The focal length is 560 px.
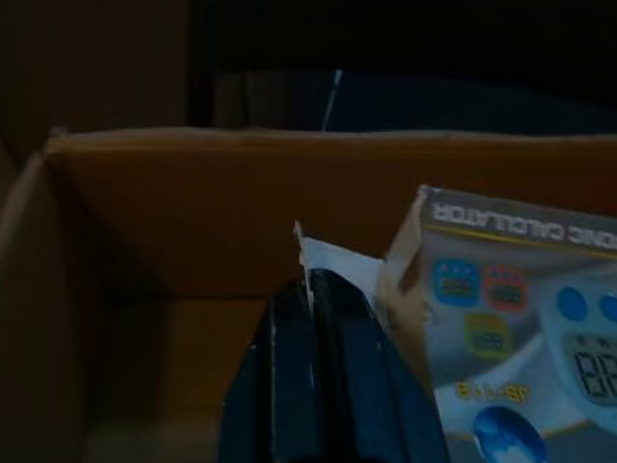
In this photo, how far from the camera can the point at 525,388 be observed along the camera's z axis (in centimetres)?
10.6

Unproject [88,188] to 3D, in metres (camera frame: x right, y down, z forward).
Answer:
(-0.116, -0.022, 0.285)

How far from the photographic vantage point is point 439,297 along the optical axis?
0.109m

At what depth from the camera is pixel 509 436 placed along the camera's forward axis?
0.098m

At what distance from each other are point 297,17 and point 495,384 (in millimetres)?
285

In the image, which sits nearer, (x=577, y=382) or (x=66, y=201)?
(x=577, y=382)

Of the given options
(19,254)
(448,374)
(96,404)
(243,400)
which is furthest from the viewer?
(96,404)

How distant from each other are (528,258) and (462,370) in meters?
0.032

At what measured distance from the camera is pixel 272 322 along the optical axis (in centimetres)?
8.7

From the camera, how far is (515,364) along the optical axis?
0.107m

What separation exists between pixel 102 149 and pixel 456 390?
0.726ft

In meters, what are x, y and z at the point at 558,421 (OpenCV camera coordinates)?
(0.044, 0.034, 0.104)

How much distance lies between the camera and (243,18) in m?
0.335

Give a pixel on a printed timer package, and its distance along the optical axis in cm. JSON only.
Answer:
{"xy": [555, 359], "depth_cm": 11.2}

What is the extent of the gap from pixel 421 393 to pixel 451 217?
5.2 centimetres

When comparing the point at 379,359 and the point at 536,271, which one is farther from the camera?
the point at 536,271

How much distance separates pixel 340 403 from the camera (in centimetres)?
7.1

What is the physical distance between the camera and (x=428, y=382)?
98mm
